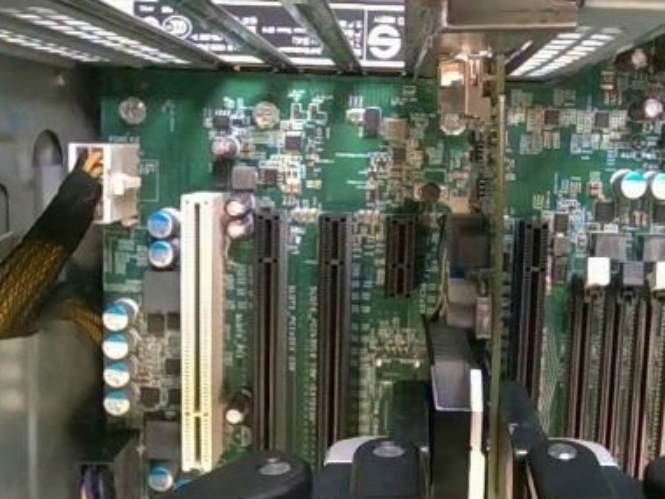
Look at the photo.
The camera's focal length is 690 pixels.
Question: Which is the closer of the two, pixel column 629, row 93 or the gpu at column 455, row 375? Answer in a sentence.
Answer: Between pixel column 629, row 93 and the gpu at column 455, row 375, the one closer to the camera is the gpu at column 455, row 375.

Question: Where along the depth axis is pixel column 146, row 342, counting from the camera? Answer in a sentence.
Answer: Pixel column 146, row 342 lies at roughly 230 millimetres from the camera.

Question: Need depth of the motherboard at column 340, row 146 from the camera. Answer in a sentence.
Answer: In camera coordinates, the motherboard at column 340, row 146 has a depth of 217 millimetres.

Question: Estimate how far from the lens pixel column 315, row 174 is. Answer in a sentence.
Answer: Seen from the camera, pixel column 315, row 174 lies at a depth of 219 millimetres.

